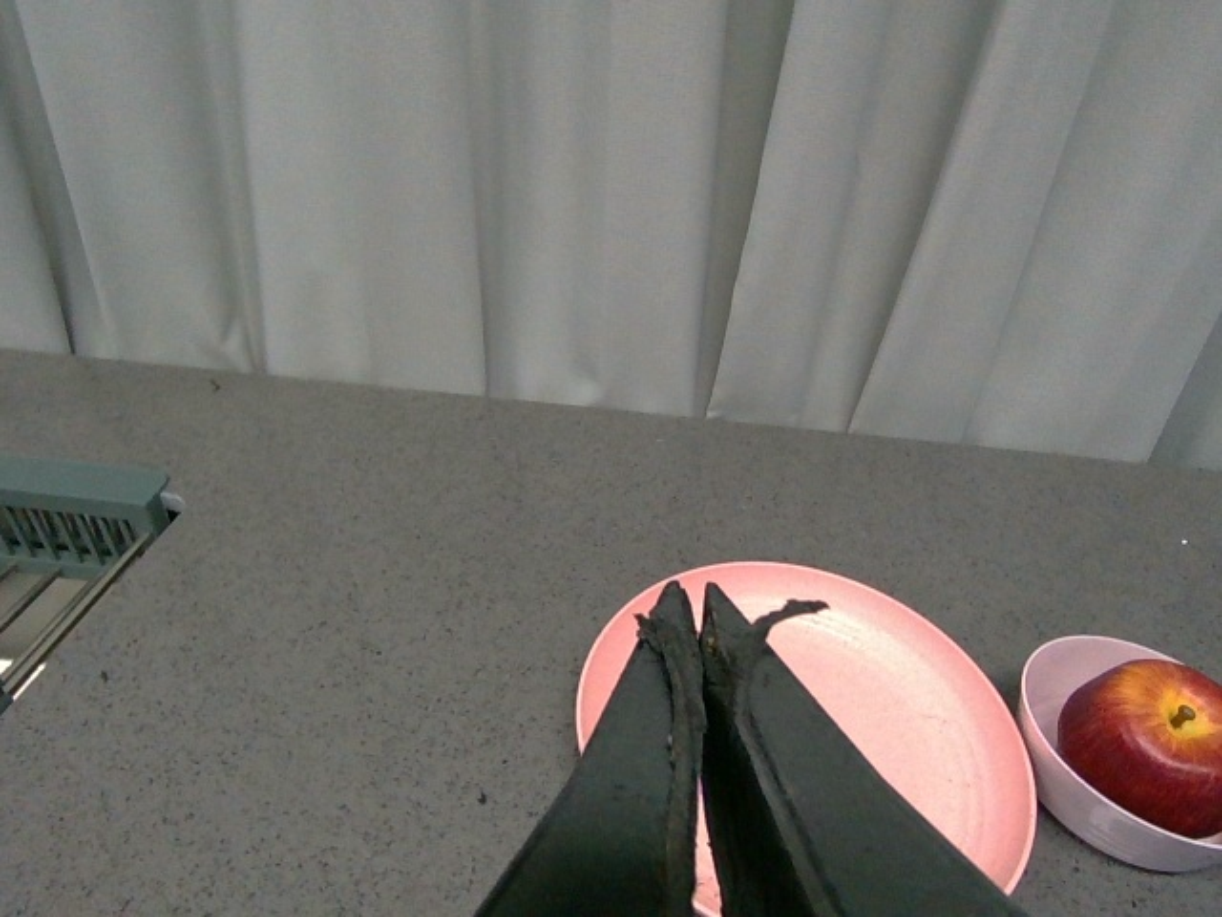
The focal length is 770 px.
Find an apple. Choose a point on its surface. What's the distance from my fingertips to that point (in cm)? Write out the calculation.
Where the fingertips would meet: pixel (686, 608), depth ≈ 10.2 cm
Apple: pixel (1138, 730), depth ≈ 35.0 cm
Ahead = object depth − fingertip depth = 35.0 − 10.2 = 24.8 cm
Right of the fingertips ≈ 23.5 cm
Down from the fingertips ≈ 10.2 cm
Total distance = √(ahead² + right² + down²) = √(24.8² + 23.5² + 10.2²) = 35.7 cm
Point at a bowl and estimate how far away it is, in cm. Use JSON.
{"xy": [1062, 663], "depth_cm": 42.4}
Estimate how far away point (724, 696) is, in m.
0.080
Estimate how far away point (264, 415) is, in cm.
66.1
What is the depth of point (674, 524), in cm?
56.2
